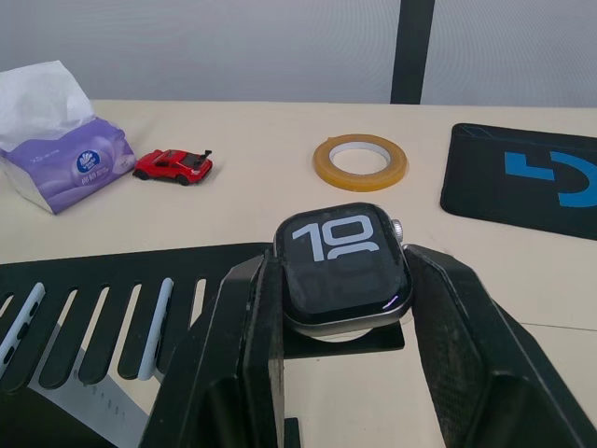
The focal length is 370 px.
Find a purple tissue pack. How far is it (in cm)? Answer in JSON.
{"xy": [54, 173], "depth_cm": 39.6}
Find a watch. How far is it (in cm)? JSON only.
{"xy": [347, 275], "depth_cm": 9.0}
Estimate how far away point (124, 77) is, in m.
0.739
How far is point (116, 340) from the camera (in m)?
0.105
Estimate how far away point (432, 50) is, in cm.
64.0
